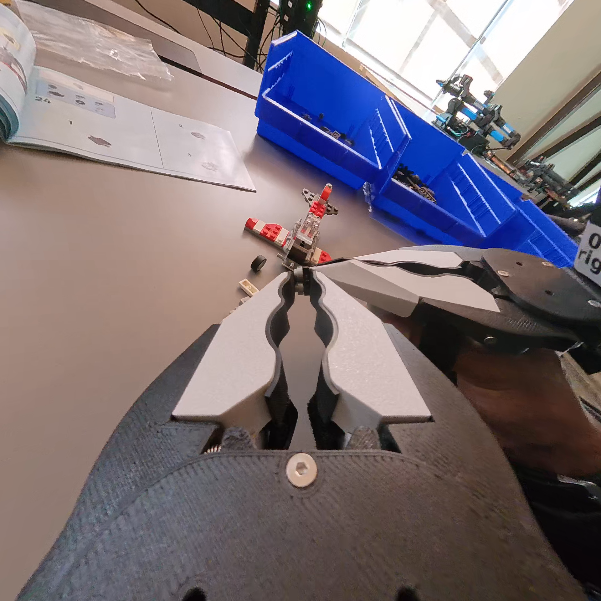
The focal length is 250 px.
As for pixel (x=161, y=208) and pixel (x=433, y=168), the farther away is pixel (x=433, y=168).
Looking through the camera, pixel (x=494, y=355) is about fifteen centimetres away.
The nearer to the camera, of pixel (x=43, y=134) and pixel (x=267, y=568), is pixel (x=267, y=568).
